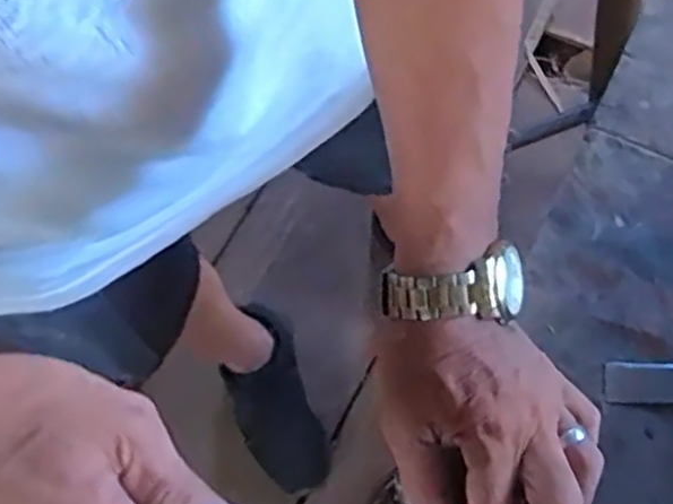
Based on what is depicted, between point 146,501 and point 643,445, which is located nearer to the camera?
point 146,501

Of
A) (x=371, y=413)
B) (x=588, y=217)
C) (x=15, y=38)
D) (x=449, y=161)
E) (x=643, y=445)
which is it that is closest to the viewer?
(x=15, y=38)

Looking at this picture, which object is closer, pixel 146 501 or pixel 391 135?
pixel 146 501

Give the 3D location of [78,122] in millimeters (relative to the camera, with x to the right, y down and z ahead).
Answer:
(-108, -58, 389)

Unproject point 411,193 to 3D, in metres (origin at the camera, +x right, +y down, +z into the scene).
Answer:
(0.038, -0.028, 0.376)

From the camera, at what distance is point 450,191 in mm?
362

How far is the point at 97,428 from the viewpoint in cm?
32.6

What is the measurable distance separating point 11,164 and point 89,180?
55mm

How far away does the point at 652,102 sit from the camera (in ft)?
1.602

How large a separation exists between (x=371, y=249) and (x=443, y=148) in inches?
34.77

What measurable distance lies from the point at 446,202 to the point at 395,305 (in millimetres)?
63

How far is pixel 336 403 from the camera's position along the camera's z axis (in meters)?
1.155

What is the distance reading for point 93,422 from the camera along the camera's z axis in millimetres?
327

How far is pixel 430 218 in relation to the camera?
0.370 metres

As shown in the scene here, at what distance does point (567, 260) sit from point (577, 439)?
0.133 meters

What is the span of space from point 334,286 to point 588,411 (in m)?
0.830

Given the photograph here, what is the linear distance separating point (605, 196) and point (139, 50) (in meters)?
0.278

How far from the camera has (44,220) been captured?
0.484 metres

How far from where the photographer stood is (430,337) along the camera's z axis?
0.383 metres

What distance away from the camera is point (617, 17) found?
738 millimetres

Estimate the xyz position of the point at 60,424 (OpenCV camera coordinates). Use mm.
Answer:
(-94, 62, 321)

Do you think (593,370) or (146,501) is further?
(593,370)

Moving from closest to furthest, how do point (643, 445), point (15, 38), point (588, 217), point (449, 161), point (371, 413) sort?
point (15, 38), point (449, 161), point (643, 445), point (588, 217), point (371, 413)
